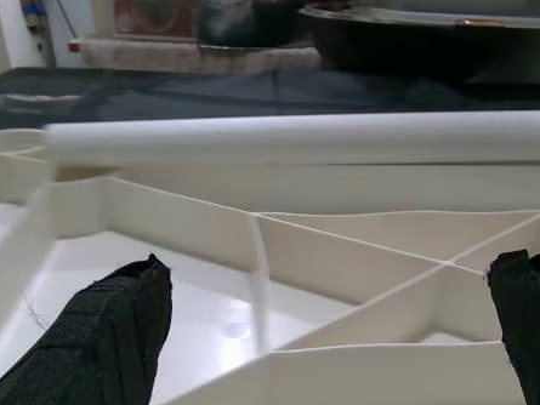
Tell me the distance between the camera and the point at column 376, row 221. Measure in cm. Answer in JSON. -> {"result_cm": 25.2}
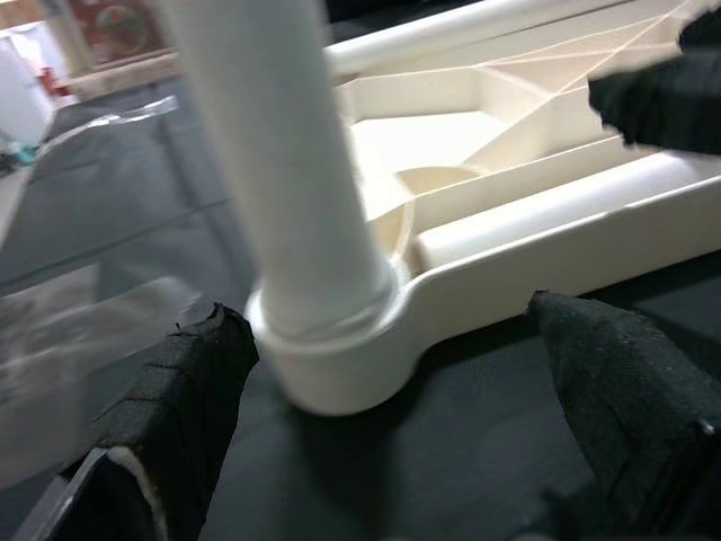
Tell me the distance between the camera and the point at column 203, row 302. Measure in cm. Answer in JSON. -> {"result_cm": 22.9}
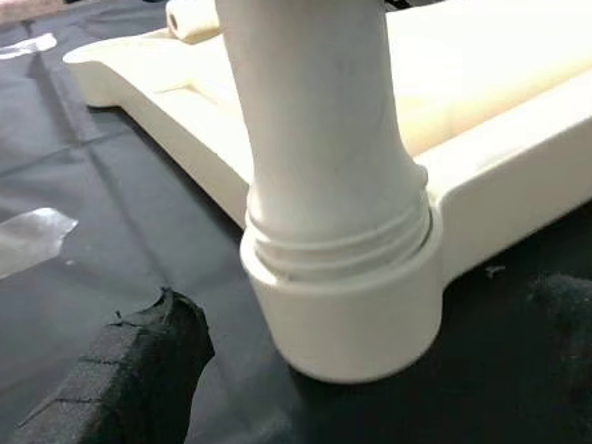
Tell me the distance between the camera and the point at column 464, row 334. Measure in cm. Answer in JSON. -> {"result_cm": 16.5}
